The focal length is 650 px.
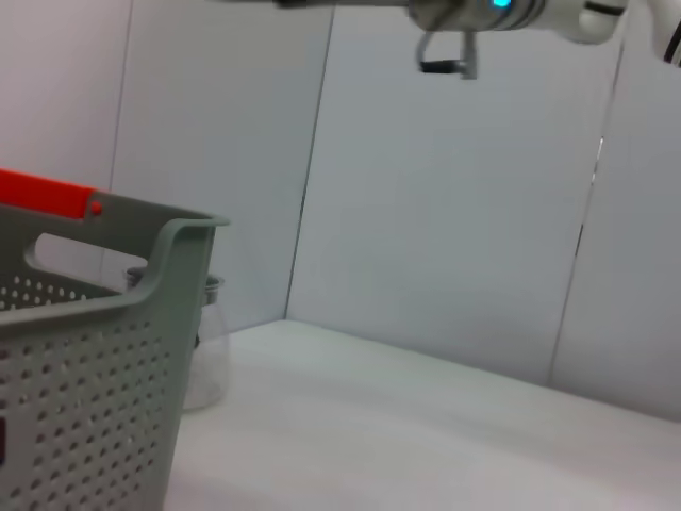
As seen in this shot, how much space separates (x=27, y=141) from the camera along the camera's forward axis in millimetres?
542

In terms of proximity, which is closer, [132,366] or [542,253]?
[132,366]

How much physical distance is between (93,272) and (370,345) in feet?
1.408

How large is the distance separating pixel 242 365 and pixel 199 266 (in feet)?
1.310

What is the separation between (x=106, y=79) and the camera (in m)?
0.606

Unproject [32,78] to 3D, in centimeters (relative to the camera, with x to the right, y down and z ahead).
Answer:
(-24.6, -14.9, 53.5)

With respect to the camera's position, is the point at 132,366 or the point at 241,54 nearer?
the point at 132,366

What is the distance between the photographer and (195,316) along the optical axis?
0.370 m

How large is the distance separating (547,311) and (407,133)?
317mm

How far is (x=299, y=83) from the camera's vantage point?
92.5cm

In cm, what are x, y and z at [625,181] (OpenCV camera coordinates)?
(37.3, -10.1, 83.8)

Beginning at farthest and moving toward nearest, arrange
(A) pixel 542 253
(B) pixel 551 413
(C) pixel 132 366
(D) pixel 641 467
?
(A) pixel 542 253 → (B) pixel 551 413 → (D) pixel 641 467 → (C) pixel 132 366

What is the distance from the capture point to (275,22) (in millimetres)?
839

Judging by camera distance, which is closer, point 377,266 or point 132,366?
point 132,366

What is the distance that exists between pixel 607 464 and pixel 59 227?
52.9 cm

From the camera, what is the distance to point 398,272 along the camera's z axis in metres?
0.948

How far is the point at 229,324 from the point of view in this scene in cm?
87.0

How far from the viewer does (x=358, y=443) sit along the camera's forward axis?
1.893 ft

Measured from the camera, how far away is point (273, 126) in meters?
0.883

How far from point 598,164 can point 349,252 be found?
1.188ft

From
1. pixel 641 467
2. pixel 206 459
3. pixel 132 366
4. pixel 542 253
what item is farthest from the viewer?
pixel 542 253

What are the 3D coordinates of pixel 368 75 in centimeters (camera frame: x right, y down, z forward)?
(5.1, -27.3, 95.8)

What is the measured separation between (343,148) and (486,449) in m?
0.518
